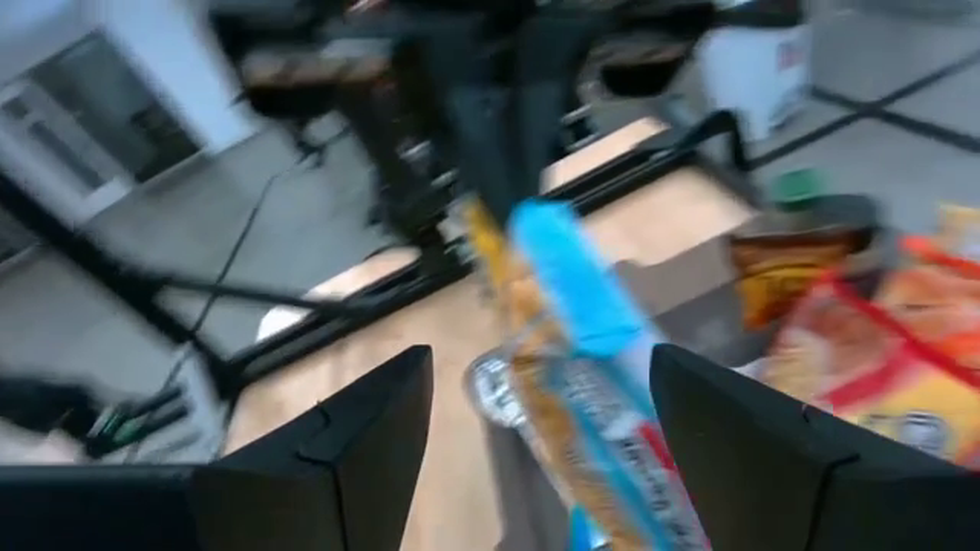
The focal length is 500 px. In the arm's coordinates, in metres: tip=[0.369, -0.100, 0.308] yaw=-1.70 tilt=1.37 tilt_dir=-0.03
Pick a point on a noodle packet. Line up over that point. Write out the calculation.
Noodle packet: pixel (590, 389)
Where the gripper would land: (596, 467)
Error right in the image ≈ 0.006 m
Error up in the image ≈ 0.010 m
Image right, in the arm's axes = (cos(yaw), sin(yaw)) = (cos(-1.70), sin(-1.70)) = (-0.129, -0.992)
Image up, in the arm's axes = (-sin(yaw), cos(yaw)) = (0.992, -0.129)
Move = error right × image right + error up × image up = 0.006 × (-0.129, -0.992) + 0.010 × (0.992, -0.129) = (0.009, -0.007) m
New position = tip + move = (0.369, -0.100) + (0.009, -0.007) = (0.378, -0.107) m
Length of the move = √(0.009² + (-0.007)²) = 0.011 m
Lined up already (within 0.02 m)? 0.011 < 0.02, so yes
